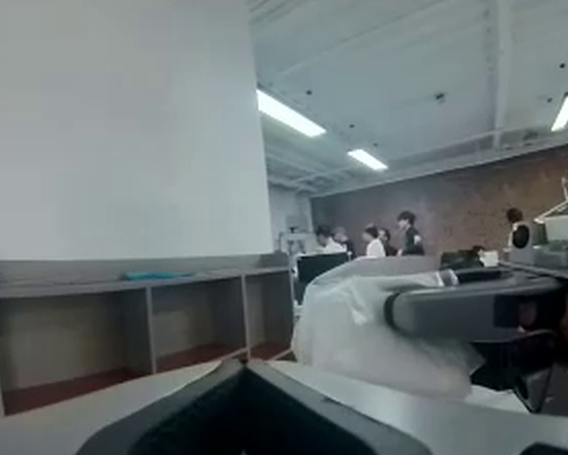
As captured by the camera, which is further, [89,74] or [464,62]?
[464,62]

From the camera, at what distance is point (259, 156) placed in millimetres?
1270

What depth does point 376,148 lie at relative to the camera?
4.830 meters

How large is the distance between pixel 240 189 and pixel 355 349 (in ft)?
3.281

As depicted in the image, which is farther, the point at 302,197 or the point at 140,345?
the point at 302,197

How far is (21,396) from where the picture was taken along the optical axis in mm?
429

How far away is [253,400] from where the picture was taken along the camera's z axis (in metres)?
0.103

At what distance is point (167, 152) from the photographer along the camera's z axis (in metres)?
0.868

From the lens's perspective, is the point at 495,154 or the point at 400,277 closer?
the point at 400,277

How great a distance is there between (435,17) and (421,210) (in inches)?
145.25

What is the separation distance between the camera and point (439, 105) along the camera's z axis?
3542 mm

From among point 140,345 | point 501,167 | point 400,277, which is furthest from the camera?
point 501,167

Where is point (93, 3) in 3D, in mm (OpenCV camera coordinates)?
(-548, -666, 667)

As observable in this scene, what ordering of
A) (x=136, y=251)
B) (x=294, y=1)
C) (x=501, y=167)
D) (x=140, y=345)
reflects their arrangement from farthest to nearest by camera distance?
(x=501, y=167)
(x=294, y=1)
(x=136, y=251)
(x=140, y=345)

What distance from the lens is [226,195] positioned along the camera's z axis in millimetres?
1070

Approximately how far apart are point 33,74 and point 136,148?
1.088 feet

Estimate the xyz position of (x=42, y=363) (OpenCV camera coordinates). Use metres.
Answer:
(-0.496, 0.302, 0.509)

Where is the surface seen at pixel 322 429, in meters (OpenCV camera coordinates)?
(0.011, 0.052, 0.073)

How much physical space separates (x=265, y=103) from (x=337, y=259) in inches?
71.02

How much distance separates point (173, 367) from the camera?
27.63 inches

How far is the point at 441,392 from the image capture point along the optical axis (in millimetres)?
181

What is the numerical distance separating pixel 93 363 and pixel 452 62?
11.464 ft

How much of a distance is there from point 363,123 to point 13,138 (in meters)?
4.025
